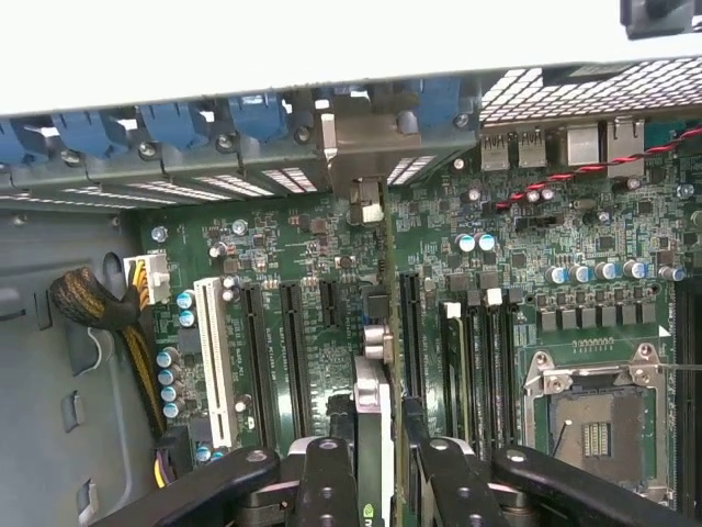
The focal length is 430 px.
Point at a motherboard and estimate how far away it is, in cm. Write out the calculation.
Pixel: (528, 312)
Endpoints: (169, 285), (674, 324)
Size in pixels = √((674 - 169)² + (324 - 285)²) = 507 px
Real size ≈ 26.6 cm
Distance from the camera = focal length × real size / size in pixels = 430 × 26.6 / 507 = 22.6 cm
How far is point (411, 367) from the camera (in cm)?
22.3
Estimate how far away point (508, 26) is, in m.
0.069
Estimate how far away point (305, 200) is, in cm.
22.0
